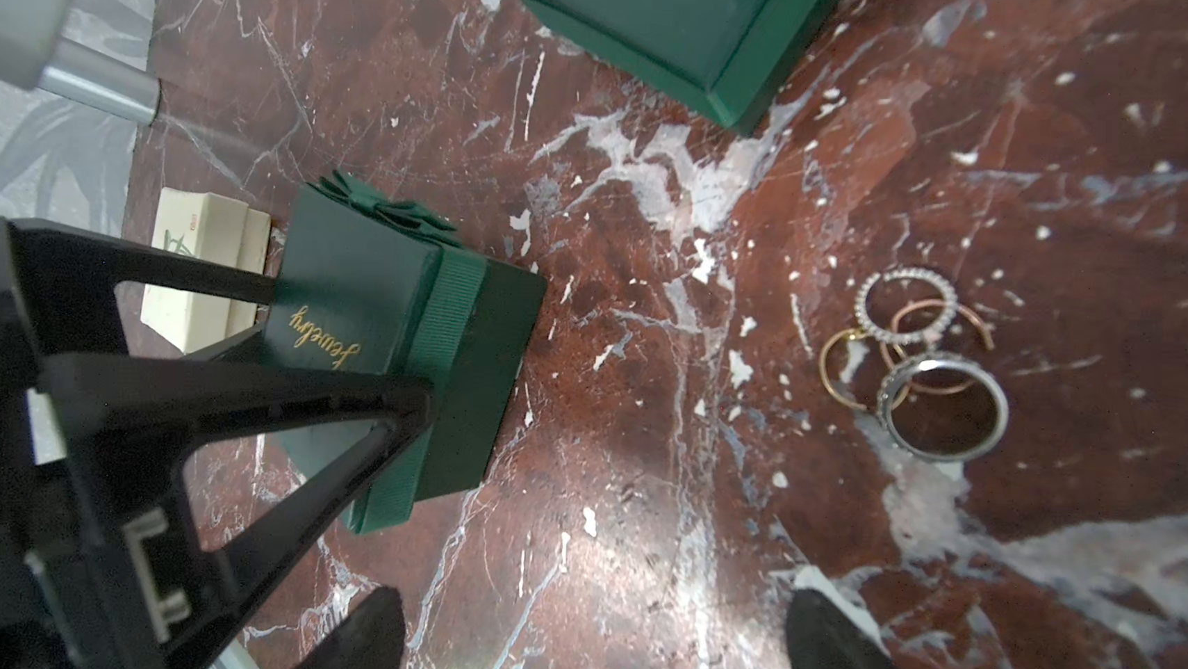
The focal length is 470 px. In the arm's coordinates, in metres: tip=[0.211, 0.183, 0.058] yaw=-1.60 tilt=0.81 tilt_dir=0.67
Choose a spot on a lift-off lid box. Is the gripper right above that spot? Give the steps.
Lift-off lid box: pixel (460, 384)
Going straight down, the gripper lands at: (691, 548)
Offset right in the image ≈ -0.067 m
Offset up in the image ≈ 0.044 m
Image right, in the arm's axes = (cos(yaw), sin(yaw)) = (cos(-1.60), sin(-1.60)) = (-0.029, -1.000)
Image up, in the arm's axes = (-sin(yaw), cos(yaw)) = (1.000, -0.029)
Move = offset right × image right + offset up × image up = -0.067 × (-0.029, -1.000) + 0.044 × (1.000, -0.029) = (0.046, 0.066) m
New position = tip + move = (0.211, 0.183) + (0.046, 0.066) = (0.257, 0.249) m
Distance to move = √(0.046² + 0.066²) = 0.080 m
Lined up (within 0.02 m)? 0.080 ≥ 0.02, so no
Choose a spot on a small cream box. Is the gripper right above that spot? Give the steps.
Small cream box: pixel (218, 224)
Going straight down, the gripper lands at: (691, 548)
Offset right in the image ≈ -0.277 m
Offset up in the image ≈ 0.135 m
Image right, in the arm's axes = (cos(yaw), sin(yaw)) = (cos(-1.60), sin(-1.60)) = (-0.029, -1.000)
Image up, in the arm's axes = (-sin(yaw), cos(yaw)) = (1.000, -0.029)
Move = offset right × image right + offset up × image up = -0.277 × (-0.029, -1.000) + 0.135 × (1.000, -0.029) = (0.143, 0.273) m
New position = tip + move = (0.211, 0.183) + (0.143, 0.273) = (0.354, 0.456) m
Distance to move = √(0.143² + 0.273²) = 0.308 m
Lined up (within 0.02 m)? 0.308 ≥ 0.02, so no
